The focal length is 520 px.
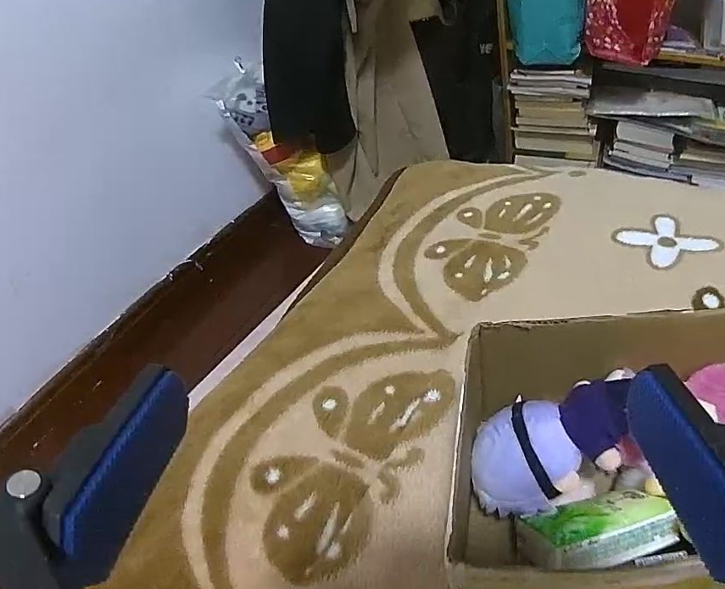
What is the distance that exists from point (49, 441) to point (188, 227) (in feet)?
1.984

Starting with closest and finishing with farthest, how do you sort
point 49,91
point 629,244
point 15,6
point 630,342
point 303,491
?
point 630,342 < point 303,491 < point 629,244 < point 15,6 < point 49,91

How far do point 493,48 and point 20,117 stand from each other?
1.059 meters

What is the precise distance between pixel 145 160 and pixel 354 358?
0.827 m

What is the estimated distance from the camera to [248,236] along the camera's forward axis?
134.4 centimetres

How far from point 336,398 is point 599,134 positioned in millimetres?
1028

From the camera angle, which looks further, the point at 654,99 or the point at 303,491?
the point at 654,99

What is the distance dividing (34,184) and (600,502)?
1016 millimetres

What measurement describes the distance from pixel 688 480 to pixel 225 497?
0.344m

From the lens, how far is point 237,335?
1.181 m

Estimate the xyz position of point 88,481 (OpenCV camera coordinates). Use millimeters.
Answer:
(-44, 31, 72)

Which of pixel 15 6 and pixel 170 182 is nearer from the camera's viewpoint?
pixel 15 6

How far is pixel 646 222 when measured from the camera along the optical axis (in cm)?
48.9

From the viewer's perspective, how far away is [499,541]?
28.8 cm

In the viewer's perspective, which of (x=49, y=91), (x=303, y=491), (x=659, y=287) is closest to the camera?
(x=303, y=491)

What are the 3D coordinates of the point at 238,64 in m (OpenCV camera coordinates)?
(-0.306, -0.537, 1.140)

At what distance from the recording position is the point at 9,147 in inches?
30.77

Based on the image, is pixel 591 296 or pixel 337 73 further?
pixel 337 73

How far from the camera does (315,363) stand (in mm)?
448

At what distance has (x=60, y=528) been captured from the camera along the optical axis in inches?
2.50

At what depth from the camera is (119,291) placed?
1.089m

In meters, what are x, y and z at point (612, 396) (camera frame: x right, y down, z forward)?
(0.133, 0.059, 0.257)

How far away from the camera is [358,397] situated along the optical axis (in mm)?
411
